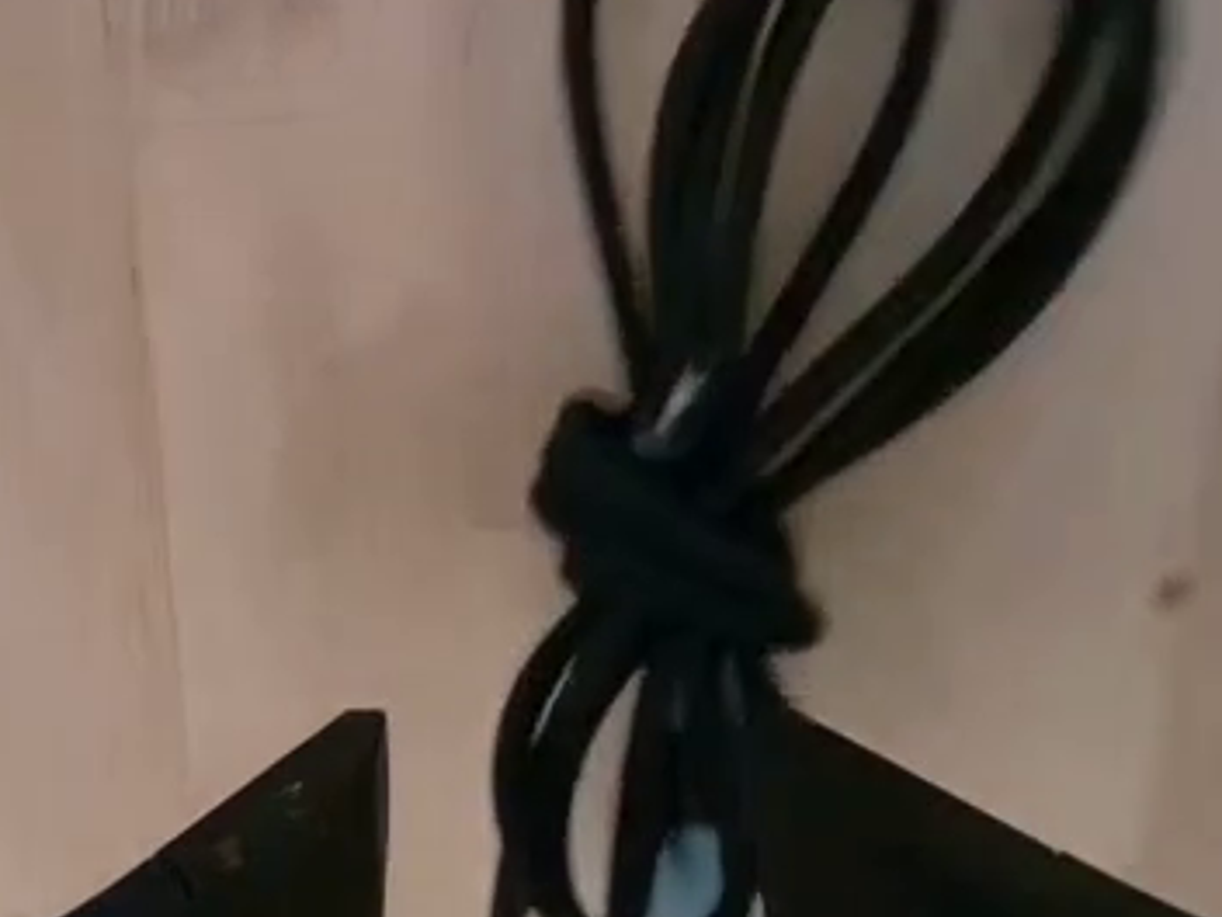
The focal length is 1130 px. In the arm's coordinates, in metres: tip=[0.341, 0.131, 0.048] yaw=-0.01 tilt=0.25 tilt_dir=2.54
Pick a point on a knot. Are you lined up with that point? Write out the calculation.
Knot: pixel (682, 543)
Spot straight below the gripper: (593, 704)
Offset right in the picture ≈ 0.010 m
Offset up in the picture ≈ 0.019 m
Picture right, in the arm's axes = (cos(yaw), sin(yaw)) = (cos(-0.01), sin(-0.01)) = (1.000, -0.010)
Picture up, in the arm's axes = (-sin(yaw), cos(yaw)) = (0.010, 1.000)
Move = offset right · picture right + offset up · picture up = 0.010 · (1.000, -0.010) + 0.019 · (0.010, 1.000) = (0.010, 0.019) m
New position = tip + move = (0.341, 0.131) + (0.010, 0.019) = (0.351, 0.150) m
Distance to move = √(0.010² + 0.019²) = 0.021 m
Lined up (within 0.02 m)? 0.021 ≥ 0.02, so no
